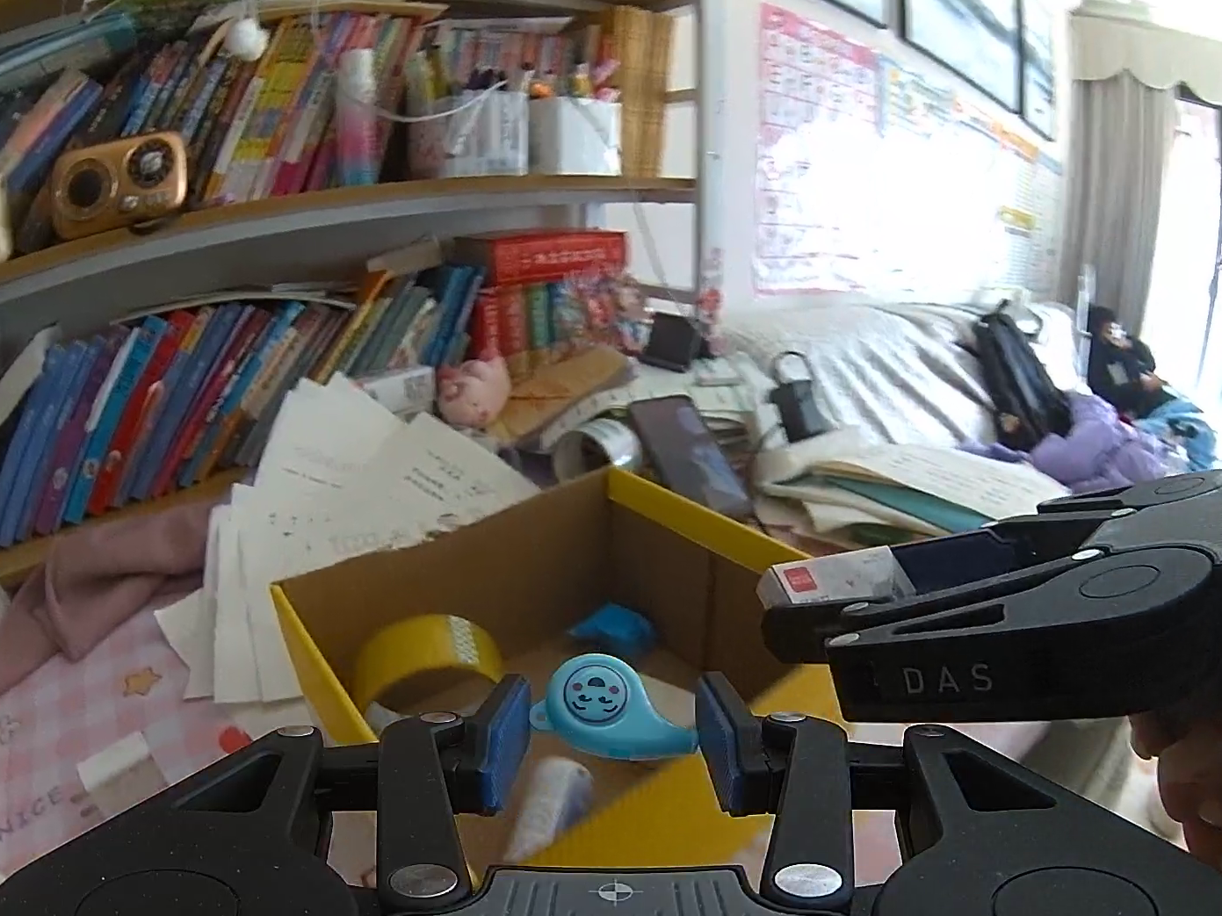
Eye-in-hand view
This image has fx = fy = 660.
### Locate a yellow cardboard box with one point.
<678, 505>

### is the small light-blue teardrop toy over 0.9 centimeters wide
Yes

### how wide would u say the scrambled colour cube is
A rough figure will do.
I can't tell, because I don't see any scrambled colour cube.

